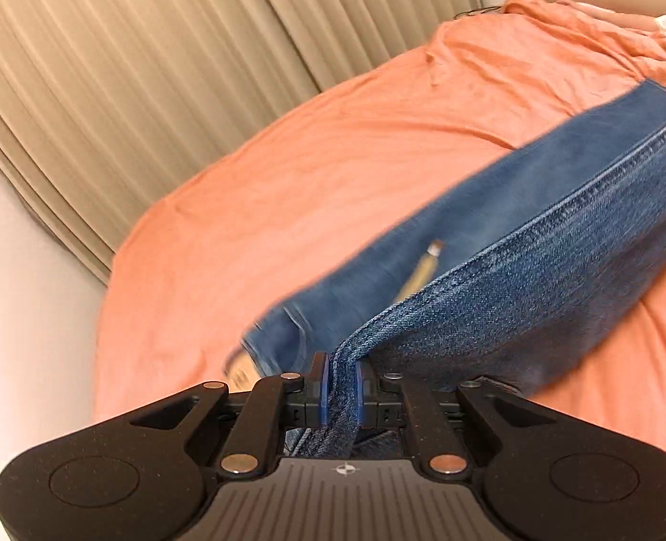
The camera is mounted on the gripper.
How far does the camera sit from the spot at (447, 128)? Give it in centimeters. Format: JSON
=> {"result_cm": 56.3}
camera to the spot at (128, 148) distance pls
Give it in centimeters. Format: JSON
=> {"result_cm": 123.5}
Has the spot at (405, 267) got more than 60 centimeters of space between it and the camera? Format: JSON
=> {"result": false}
